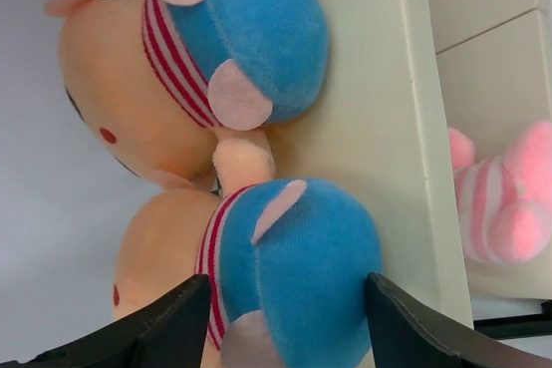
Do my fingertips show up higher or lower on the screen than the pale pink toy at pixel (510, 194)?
Lower.

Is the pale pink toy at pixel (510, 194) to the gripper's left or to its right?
Right.

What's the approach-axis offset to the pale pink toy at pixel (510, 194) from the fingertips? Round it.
11 centimetres.

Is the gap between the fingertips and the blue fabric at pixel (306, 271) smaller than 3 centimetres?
Yes.

